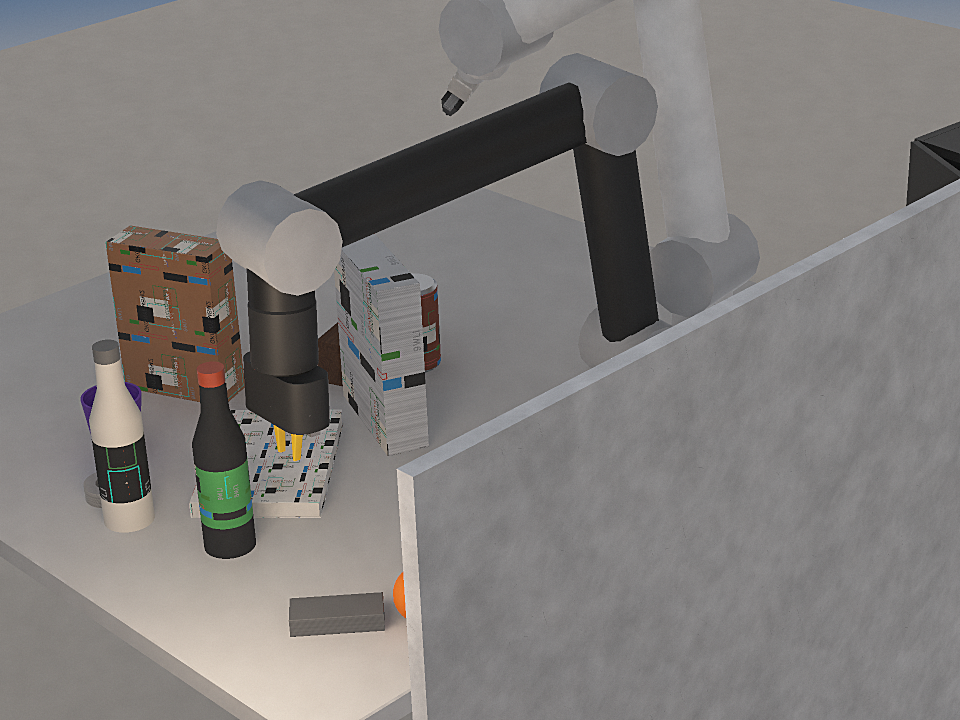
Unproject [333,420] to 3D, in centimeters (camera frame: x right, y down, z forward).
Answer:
(-18.6, 7.7, 242.1)

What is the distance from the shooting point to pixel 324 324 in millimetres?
2718

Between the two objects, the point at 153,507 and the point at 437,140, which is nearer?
the point at 437,140

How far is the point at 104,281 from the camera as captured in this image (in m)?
2.876

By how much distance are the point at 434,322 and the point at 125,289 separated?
408 millimetres

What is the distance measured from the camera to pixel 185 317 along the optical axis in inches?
97.14

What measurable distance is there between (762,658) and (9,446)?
999 millimetres

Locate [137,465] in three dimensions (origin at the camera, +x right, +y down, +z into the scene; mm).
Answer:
(-397, 122, 2211)

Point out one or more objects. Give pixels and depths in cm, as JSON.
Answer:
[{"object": "bottle", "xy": [119, 446], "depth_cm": 218.9}]

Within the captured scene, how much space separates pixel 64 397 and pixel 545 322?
2.206 ft

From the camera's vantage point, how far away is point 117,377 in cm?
217.0

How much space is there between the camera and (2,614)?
12.275ft

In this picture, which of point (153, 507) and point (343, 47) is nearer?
point (153, 507)

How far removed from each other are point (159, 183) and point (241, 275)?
9.697 feet

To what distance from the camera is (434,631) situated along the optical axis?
165.5 cm

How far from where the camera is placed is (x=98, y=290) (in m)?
2.848

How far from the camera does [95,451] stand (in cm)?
220.5

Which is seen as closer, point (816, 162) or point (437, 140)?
point (437, 140)
